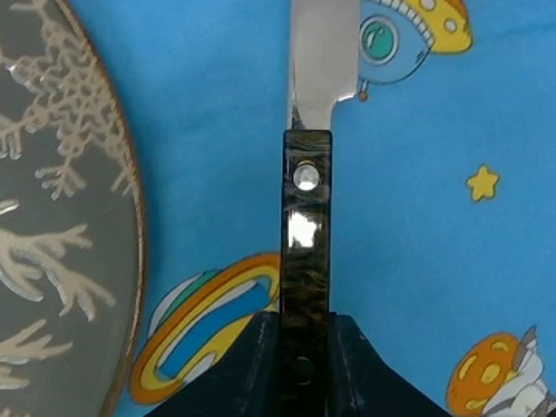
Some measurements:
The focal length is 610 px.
does the surface at <366, 40> sit closer to the lens than the surface at <322, 93> does
a. Yes b. No
-> b
Estimate the distance from the camera to the surface at <393, 76>.
a. 356 mm b. 183 mm
-> b
How far does the surface at <388, 284> lie from the point of view of this shot?
a. 195 mm b. 275 mm
-> a
I need to know: is the surface at <176, 274> nearer the camera than the surface at <325, 189> is?
a. No b. Yes
-> a
Report the depth value at the surface at <508, 74>.
a. 289 mm b. 195 mm c. 89 mm d. 131 mm
-> b
What's the spatial distance between the surface at <508, 74> and the surface at <322, 93>?
a. 51 mm b. 82 mm
-> b
need distance the surface at <388, 284> to the surface at <325, 189>
a. 69 mm b. 26 mm c. 43 mm d. 16 mm
-> a
